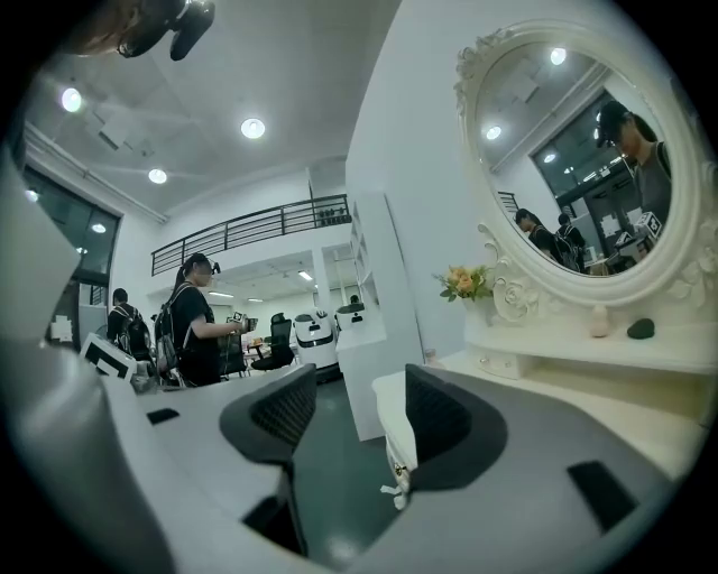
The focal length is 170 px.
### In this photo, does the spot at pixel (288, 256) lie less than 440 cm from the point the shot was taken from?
yes

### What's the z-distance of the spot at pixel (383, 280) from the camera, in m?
approximately 1.173 m

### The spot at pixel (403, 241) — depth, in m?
approximately 1.151 m

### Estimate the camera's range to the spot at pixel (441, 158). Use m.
approximately 0.561 m

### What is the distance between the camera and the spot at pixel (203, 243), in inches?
approximately 132.5 in

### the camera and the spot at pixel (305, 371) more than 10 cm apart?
no

